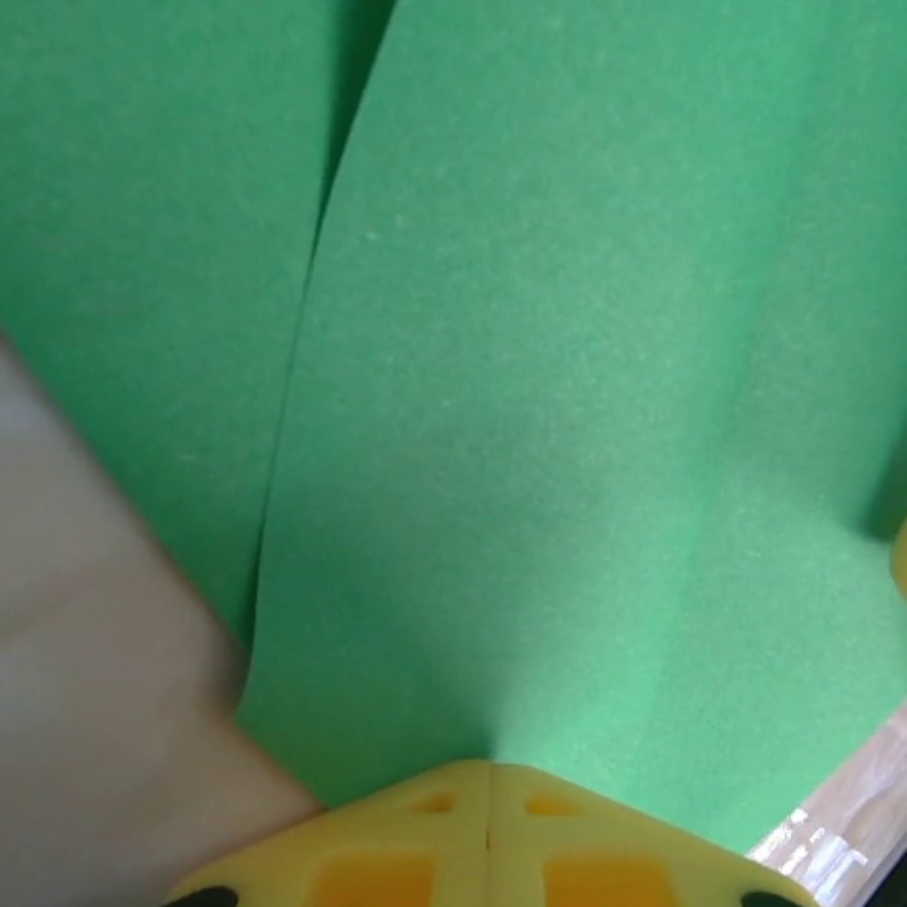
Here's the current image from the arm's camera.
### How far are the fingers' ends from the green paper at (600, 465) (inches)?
1.7 in

